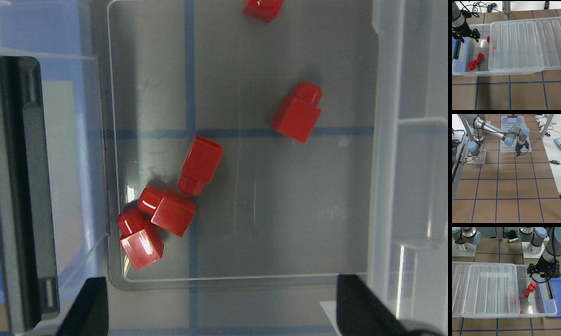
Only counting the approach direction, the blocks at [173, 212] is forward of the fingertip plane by 22.6 centimetres.
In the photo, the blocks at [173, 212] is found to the left of the gripper.
